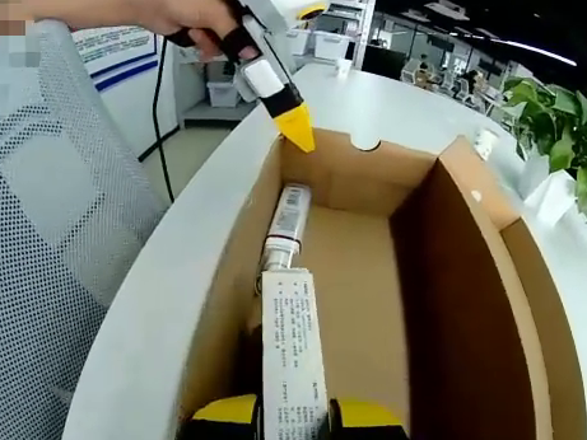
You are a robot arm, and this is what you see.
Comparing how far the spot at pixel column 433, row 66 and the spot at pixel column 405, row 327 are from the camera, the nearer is the spot at pixel column 405, row 327.
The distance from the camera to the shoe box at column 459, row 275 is 6.6 in.
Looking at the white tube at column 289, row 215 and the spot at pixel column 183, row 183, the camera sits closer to the white tube at column 289, row 215.
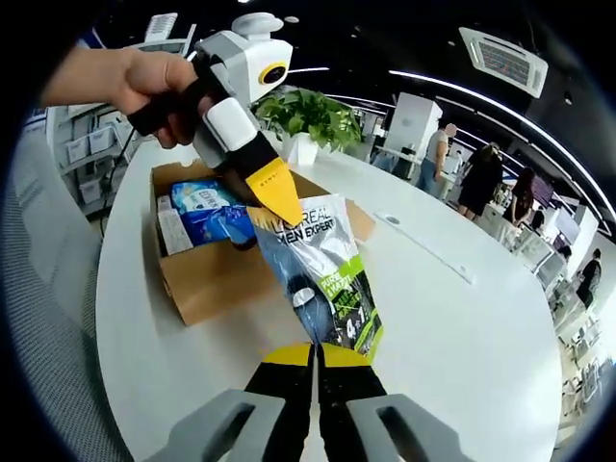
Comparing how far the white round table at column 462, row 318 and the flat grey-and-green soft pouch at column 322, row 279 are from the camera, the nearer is the flat grey-and-green soft pouch.
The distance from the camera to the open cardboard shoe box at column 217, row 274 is 6.2 in.
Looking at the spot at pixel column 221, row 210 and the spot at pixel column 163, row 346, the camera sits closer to the spot at pixel column 163, row 346.
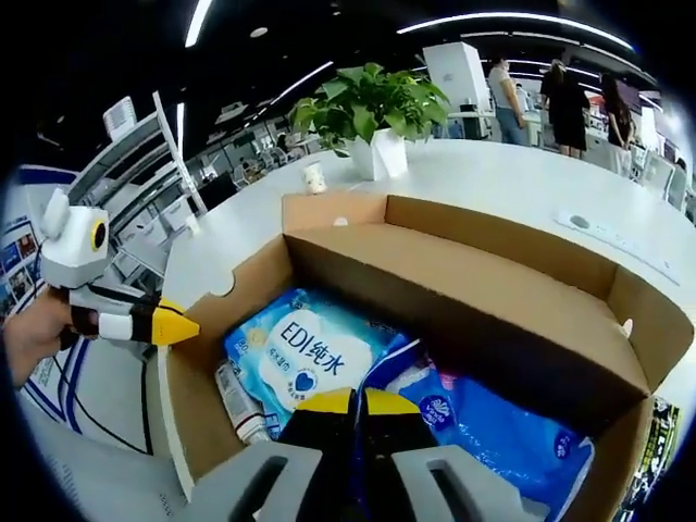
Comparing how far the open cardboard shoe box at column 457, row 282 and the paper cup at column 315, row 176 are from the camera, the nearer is the open cardboard shoe box.
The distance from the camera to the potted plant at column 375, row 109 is 15.4 in.
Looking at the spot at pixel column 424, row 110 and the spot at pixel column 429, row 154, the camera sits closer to the spot at pixel column 424, row 110.
